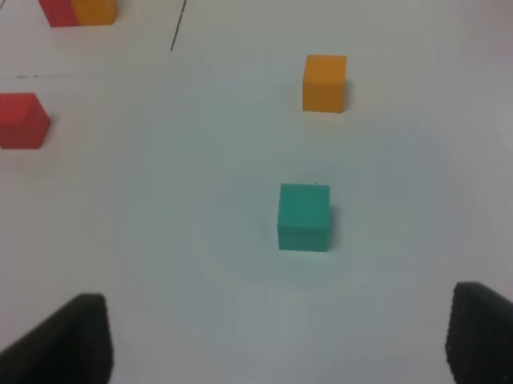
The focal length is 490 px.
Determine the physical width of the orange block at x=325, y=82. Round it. 4 cm
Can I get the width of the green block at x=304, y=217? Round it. 4 cm
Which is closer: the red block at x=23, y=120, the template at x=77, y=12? The red block
